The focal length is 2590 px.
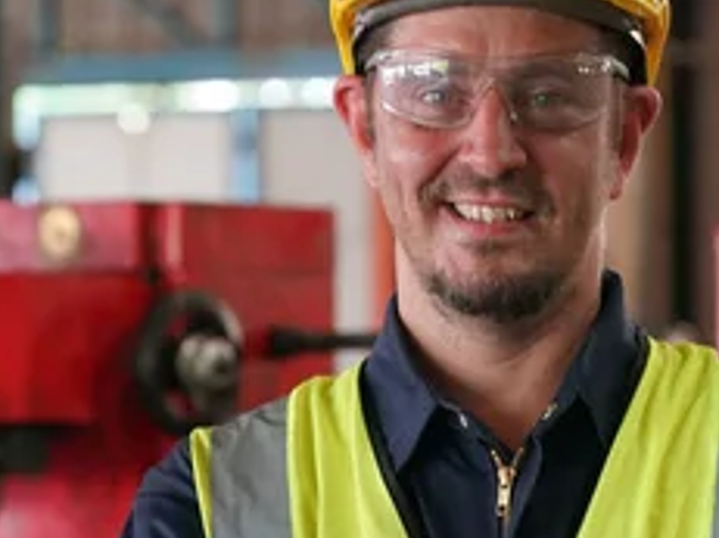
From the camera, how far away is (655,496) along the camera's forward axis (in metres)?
1.91

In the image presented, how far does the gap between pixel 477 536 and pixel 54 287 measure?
191 cm

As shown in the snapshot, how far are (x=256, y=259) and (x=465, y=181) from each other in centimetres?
221

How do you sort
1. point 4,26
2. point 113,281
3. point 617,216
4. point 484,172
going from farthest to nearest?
point 617,216 → point 4,26 → point 113,281 → point 484,172

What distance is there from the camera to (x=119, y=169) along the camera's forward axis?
11.5 meters

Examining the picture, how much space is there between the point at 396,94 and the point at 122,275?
2.00 metres

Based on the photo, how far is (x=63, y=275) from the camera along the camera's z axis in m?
3.83

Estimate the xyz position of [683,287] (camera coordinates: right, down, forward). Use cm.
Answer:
(139, 8, 1107)

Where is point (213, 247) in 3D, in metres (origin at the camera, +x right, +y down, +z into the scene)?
(-0.23, -0.03, 4.05)

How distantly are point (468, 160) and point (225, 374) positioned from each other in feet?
6.49

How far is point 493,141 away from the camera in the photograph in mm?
1914

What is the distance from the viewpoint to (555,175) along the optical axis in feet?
6.38

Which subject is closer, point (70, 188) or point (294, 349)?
point (294, 349)

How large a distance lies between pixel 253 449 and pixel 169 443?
6.31 feet

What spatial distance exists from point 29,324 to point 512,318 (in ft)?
6.06

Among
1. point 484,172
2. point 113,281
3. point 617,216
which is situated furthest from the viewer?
point 617,216

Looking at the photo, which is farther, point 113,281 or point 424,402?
point 113,281

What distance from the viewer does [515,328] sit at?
198 centimetres

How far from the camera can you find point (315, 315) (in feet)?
13.8

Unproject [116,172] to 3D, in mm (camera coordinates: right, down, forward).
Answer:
(-1072, -425, 11513)

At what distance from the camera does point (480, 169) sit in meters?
1.92

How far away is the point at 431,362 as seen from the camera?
2.03 metres

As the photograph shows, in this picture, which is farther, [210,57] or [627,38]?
[210,57]
